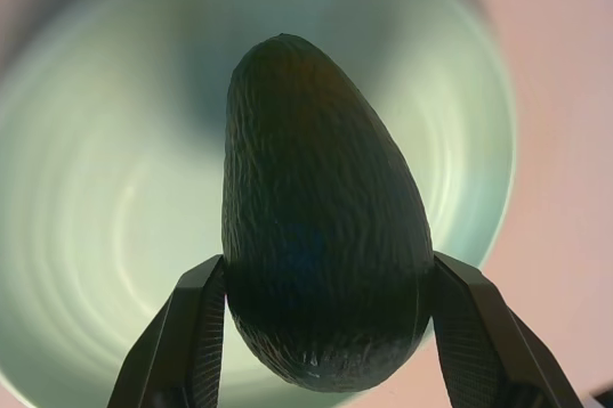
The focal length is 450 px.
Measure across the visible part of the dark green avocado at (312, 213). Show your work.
True span ≈ 4.8 cm
Opposite edges: (223, 213), (424, 213)
Span in the image = 424 − 223 = 201 px
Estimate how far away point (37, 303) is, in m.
0.154
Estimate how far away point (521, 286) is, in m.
0.250
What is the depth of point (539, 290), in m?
0.259
